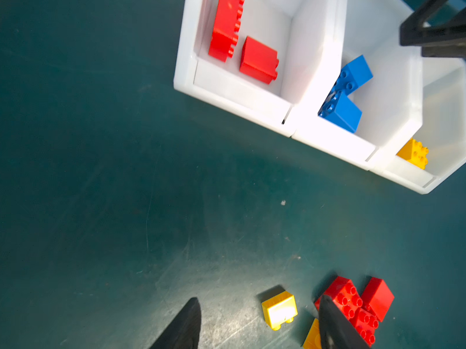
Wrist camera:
- Which way sideways should the blue brick at <339, 110> move so that it sits halfway across the photo horizontally?
- left
- gripper needs to line up with the yellow brick at <279, 307>. which way should it move sideways, left or right?
- right
- Going by the picture alone, is the blue brick at <339, 110> up or down from the yellow brick at <279, 307>? One word.
- up
